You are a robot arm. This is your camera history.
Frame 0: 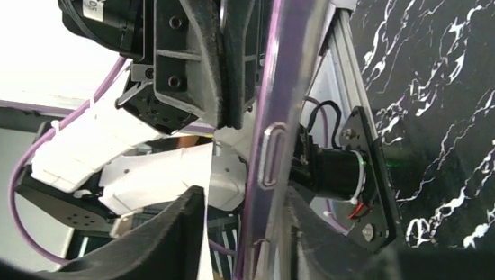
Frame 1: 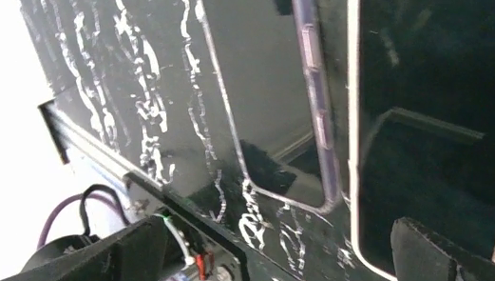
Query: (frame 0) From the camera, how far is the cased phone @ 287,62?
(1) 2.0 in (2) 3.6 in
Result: 2
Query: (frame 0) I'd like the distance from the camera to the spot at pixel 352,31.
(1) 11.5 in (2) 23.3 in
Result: 2
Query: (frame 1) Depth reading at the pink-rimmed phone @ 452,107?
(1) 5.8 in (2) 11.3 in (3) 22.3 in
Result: 1
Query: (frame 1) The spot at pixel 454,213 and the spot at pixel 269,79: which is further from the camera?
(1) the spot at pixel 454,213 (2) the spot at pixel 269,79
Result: 2
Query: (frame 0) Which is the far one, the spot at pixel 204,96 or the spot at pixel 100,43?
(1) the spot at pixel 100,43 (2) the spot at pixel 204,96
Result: 1
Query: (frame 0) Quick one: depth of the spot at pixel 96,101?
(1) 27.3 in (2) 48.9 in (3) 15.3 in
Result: 3
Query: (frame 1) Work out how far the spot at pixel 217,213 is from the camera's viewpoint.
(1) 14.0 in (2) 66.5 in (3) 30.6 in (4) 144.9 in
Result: 1
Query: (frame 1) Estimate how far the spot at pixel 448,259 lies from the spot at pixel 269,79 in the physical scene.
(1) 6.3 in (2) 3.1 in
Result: 1
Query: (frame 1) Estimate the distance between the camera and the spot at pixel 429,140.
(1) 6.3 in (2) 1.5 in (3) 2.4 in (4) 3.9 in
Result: 1
